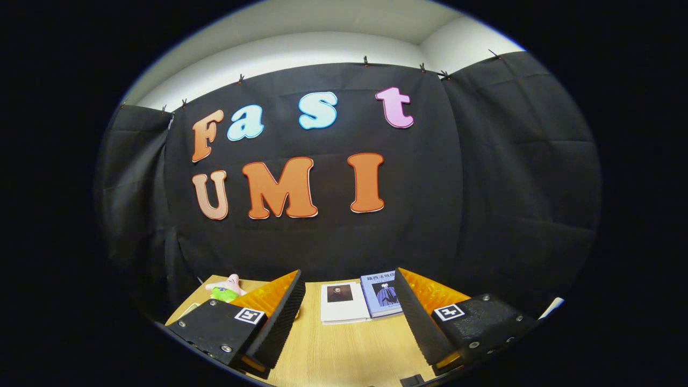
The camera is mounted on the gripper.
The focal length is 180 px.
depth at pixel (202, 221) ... 30.1 in
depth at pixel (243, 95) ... 26.3 in
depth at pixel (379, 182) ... 31.2 in
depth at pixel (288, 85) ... 26.8 in
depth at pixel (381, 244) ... 32.7 in
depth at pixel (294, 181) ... 29.8 in
